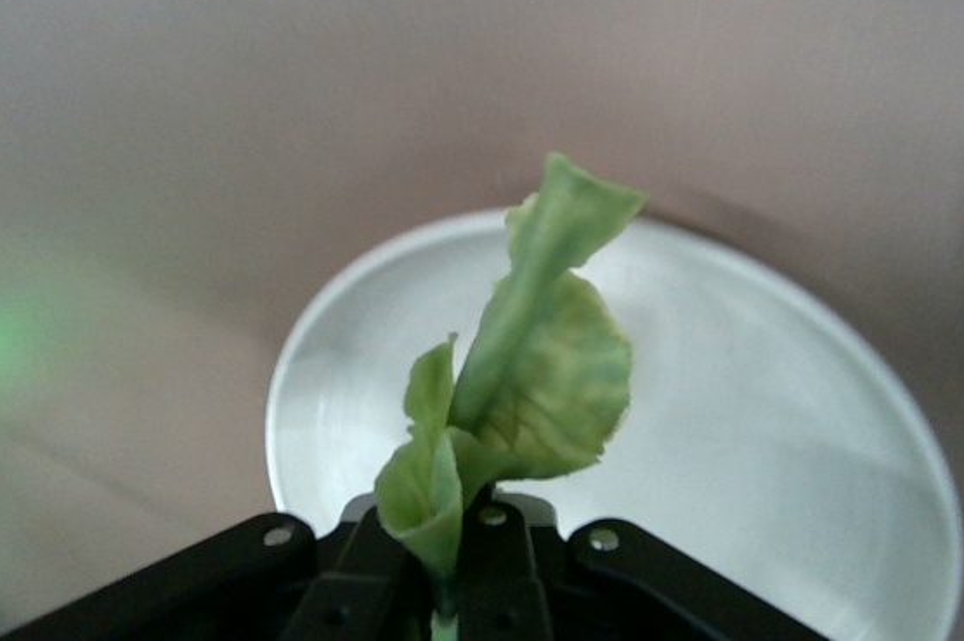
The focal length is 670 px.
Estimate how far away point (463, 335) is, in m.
0.194
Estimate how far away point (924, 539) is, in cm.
16.9
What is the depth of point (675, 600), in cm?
9.7
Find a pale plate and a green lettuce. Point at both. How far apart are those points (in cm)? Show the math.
Pale plate: at (772, 451), depth ≈ 18.2 cm
Green lettuce: at (538, 399), depth ≈ 13.1 cm
Gap in the image plane ≈ 7.2 cm
Depth gap = 18.2 - 13.1 = 5.1 cm
Total distance = √(gap in the image plane² + depth gap²) = √(7.2² + 5.1²) = 8.8 cm
